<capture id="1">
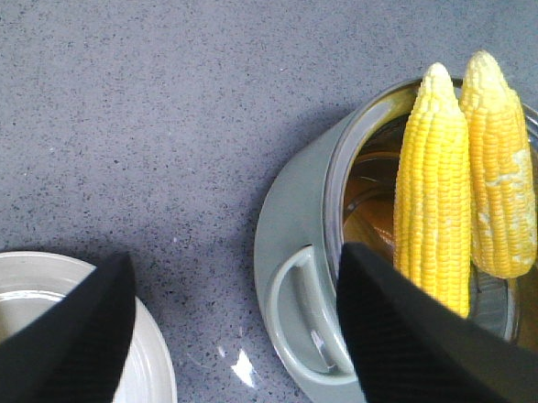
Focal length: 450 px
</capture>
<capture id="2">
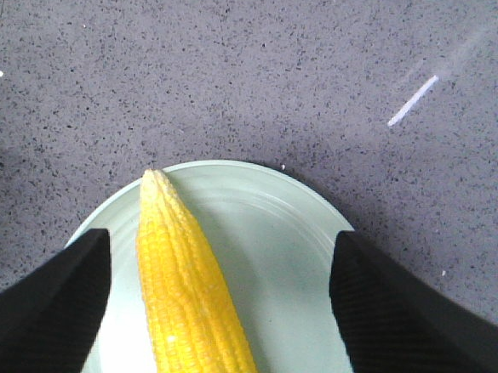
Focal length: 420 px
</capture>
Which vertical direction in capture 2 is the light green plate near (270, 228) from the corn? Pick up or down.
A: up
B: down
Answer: A: up
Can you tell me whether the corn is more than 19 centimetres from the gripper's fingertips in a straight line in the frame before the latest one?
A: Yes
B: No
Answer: A: Yes
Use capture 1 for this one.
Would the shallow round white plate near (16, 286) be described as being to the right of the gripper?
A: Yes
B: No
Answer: B: No
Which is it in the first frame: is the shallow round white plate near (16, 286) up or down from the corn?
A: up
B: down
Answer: B: down
